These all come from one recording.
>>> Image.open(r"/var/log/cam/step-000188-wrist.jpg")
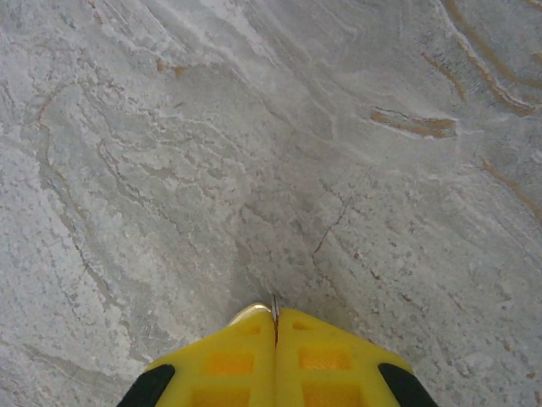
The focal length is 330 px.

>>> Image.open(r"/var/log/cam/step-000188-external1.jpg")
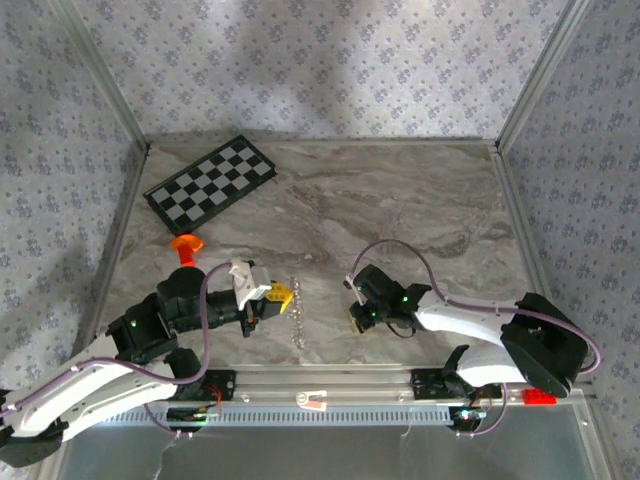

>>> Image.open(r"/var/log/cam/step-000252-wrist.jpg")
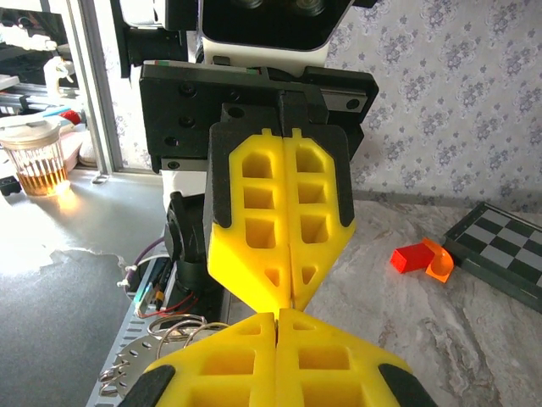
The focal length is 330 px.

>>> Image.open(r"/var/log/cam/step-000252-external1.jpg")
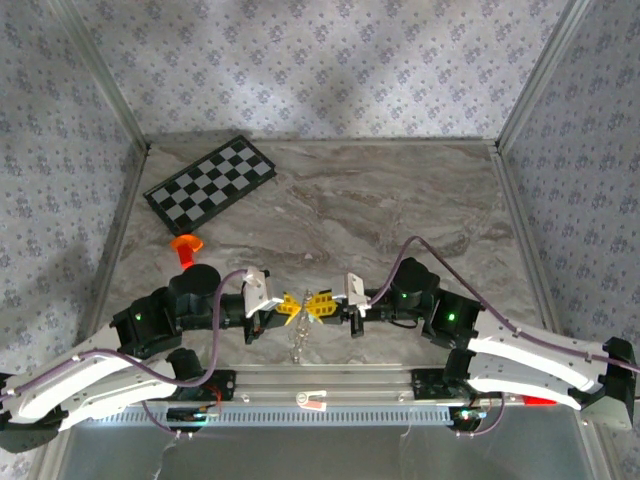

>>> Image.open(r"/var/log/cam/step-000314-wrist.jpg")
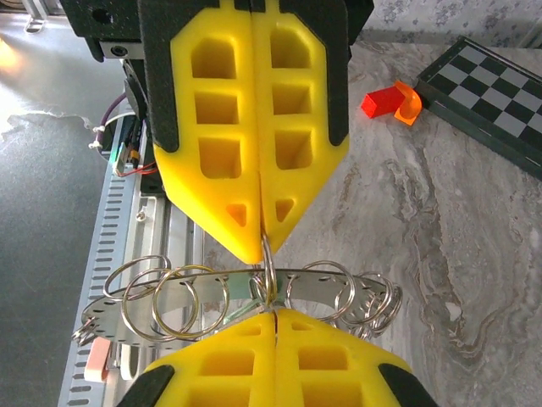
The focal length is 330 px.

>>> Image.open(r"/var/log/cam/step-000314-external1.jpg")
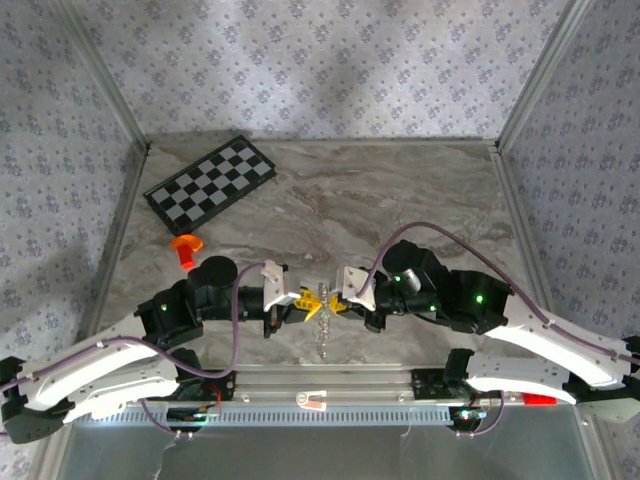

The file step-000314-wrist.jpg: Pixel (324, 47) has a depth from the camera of 9 cm.
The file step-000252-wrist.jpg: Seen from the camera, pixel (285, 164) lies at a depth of 12 cm.
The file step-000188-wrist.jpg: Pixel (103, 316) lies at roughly 12 cm from the camera.
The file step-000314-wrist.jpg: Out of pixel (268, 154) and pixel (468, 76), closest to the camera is pixel (268, 154).
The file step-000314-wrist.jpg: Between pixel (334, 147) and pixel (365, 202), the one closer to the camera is pixel (334, 147).
